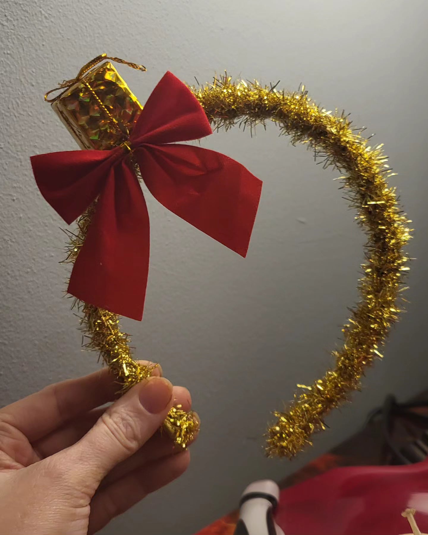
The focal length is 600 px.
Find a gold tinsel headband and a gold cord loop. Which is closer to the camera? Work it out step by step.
Gold tinsel headband: at (358, 194), depth ≈ 28.0 cm
Gold cord loop: at (85, 70), depth ≈ 25.1 cm
Compare the depths: 25.1 < 28.0
Answer: gold cord loop
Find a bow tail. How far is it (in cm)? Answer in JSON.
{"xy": [115, 248], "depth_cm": 25.3}
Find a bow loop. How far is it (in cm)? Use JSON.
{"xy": [170, 115], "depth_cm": 25.2}
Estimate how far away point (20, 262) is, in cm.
34.6
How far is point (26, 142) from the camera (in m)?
0.337
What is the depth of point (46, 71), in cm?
33.5
